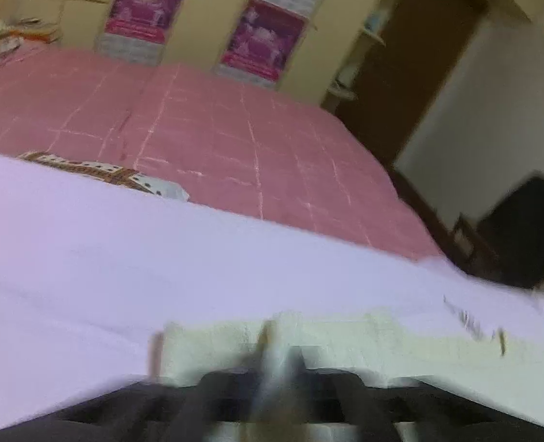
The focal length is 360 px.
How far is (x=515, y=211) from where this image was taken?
2.02m

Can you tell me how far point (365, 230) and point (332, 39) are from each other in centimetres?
169.3

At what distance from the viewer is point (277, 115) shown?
4.814ft

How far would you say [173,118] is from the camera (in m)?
1.03

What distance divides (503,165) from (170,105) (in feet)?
8.06

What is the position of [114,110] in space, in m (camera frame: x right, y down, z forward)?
(-0.490, -0.360, 1.032)

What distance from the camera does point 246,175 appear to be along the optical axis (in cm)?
92.3

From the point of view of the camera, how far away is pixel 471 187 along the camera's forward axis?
262.9 cm

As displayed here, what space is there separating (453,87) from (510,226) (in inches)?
61.03

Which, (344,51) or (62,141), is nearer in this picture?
(62,141)

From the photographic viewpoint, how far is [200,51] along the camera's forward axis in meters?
2.02

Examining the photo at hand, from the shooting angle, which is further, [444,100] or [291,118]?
[444,100]

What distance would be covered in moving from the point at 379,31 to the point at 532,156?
58.98 inches

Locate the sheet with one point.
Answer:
(36,248)

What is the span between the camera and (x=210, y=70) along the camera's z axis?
83.28 inches

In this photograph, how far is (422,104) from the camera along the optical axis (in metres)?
3.00

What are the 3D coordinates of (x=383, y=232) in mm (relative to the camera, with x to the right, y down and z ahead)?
(313, 29, 987)

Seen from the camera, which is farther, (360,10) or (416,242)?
(360,10)
